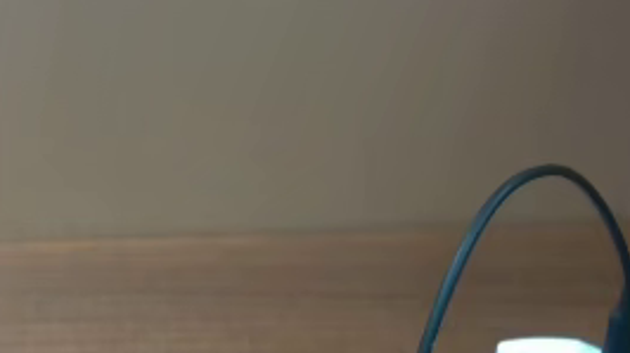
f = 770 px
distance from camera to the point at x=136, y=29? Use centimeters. 57.4 centimeters
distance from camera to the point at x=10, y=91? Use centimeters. 58.2 centimeters
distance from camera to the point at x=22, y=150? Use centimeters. 59.8 centimeters
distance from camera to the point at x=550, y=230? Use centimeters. 63.0 centimeters
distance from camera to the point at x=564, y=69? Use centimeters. 61.4 centimeters
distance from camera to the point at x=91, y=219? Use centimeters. 62.3 centimeters
